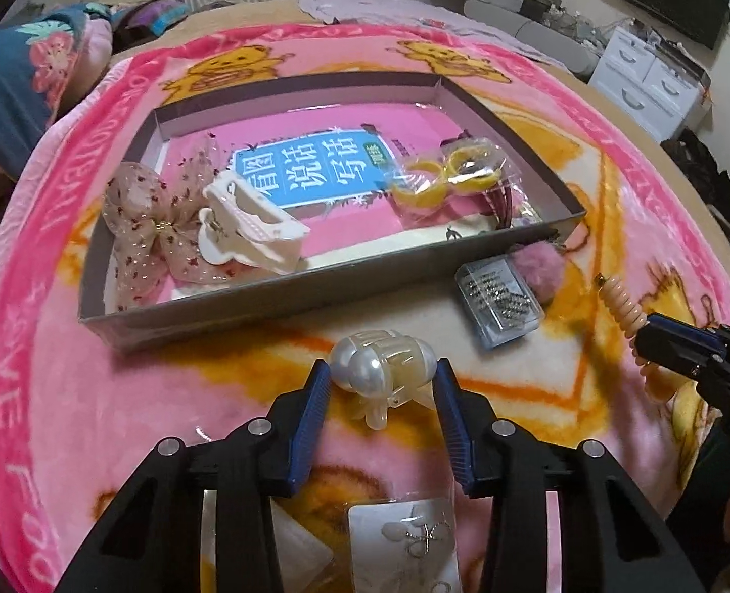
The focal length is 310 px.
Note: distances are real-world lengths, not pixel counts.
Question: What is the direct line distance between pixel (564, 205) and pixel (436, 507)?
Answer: 8.1 inches

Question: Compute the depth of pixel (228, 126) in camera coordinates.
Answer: 9.5 inches

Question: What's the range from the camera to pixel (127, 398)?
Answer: 4.7 inches

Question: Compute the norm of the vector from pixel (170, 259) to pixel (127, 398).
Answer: 3.1 inches

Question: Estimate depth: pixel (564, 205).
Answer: 7.2 inches

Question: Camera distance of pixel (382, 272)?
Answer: 5.5 inches

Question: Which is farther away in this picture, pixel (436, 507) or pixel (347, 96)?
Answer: Pixel (347, 96)

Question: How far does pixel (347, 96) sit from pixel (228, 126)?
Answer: 4.7 inches

